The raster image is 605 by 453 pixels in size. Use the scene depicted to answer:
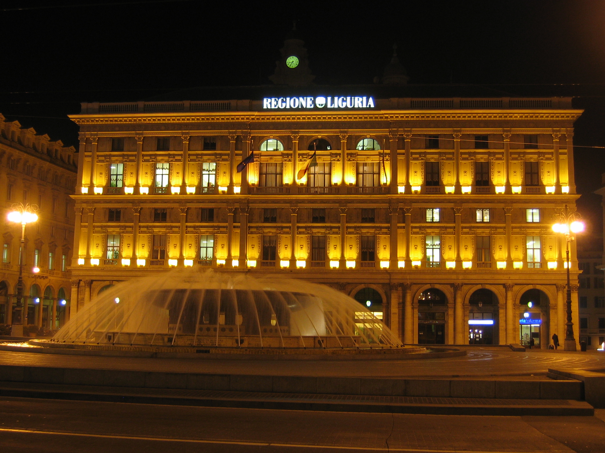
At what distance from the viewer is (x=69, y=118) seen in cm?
6181

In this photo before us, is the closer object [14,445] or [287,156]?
[14,445]

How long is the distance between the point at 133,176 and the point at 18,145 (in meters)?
11.4

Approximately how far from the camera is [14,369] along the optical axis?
1644cm

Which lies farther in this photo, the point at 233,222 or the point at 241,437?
the point at 233,222

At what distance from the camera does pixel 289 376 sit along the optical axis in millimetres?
15508

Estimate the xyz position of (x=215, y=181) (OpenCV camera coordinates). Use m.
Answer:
(-7.39, -3.85, 59.78)

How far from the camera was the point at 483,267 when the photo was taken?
56.9 metres

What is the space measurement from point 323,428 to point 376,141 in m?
48.3

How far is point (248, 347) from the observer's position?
24734mm

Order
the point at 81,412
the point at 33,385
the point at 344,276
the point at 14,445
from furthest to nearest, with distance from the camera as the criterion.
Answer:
the point at 344,276, the point at 33,385, the point at 81,412, the point at 14,445

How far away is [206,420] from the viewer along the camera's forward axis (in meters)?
13.0

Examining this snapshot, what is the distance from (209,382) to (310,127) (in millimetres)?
45356

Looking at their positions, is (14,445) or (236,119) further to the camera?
(236,119)

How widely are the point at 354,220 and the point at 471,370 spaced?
37972 millimetres

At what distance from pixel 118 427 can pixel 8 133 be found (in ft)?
187

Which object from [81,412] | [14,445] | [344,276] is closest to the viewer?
[14,445]

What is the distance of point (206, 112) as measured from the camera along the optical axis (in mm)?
59438

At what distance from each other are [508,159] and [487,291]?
11006 millimetres

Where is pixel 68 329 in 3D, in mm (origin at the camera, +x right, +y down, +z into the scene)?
(-9127, 4027, 27453)

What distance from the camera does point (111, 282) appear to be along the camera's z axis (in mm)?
58875

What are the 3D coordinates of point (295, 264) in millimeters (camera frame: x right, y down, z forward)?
(-537, 3100, 58031)

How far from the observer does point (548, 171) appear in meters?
57.7
